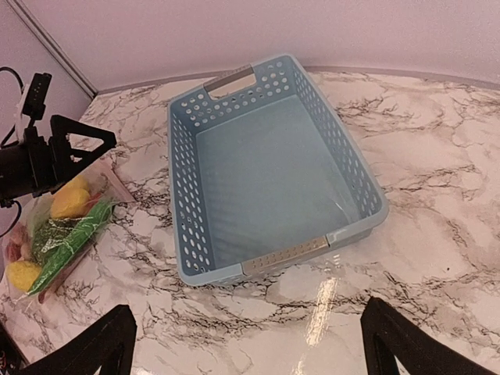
- Is the basket seen at (275, 187) located on the left relative to the gripper in this image?
- Nope
- Tell me how far into the scene the basket seen at (275, 187) sits, measured from the camera. [cm]
- 36.0cm
